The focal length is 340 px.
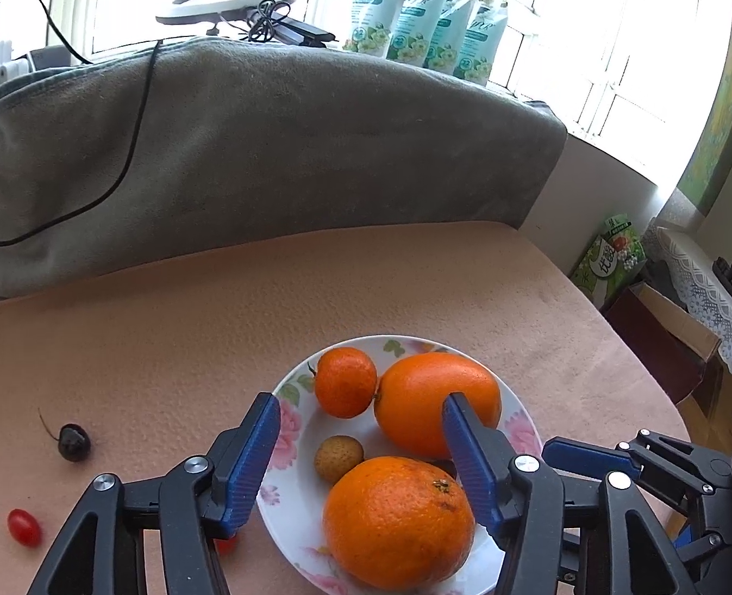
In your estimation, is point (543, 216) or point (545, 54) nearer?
point (543, 216)

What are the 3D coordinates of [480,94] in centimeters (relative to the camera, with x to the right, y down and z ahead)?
(12.0, -21.5, 29.3)

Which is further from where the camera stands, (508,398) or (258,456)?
(508,398)

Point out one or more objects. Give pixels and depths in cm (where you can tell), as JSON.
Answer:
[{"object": "dark cherry", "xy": [73, 442]}, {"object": "grey blanket", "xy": [238, 157], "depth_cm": 22.4}, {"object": "small tangerine", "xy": [345, 382], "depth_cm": 17.3}, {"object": "peach cloth", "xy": [150, 343], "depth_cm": 21.3}, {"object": "flowered white plate", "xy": [522, 434], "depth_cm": 19.5}]

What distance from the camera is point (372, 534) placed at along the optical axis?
10.9 cm

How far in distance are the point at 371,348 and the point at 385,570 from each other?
14.5 centimetres

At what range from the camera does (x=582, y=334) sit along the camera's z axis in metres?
0.330

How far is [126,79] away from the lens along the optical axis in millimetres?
151

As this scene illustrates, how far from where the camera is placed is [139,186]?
19.7 cm

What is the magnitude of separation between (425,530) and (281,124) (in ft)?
0.877

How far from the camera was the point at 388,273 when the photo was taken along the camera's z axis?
324 mm

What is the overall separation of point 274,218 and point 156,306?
0.127 meters

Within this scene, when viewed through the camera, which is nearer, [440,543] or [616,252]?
[440,543]

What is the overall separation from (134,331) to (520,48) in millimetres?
1574

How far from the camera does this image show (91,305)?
216 mm

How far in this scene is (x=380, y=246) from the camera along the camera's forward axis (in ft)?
1.135

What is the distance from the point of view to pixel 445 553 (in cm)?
10.7

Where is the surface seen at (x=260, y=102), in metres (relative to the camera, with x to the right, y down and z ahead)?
(-0.076, -0.143, 0.205)
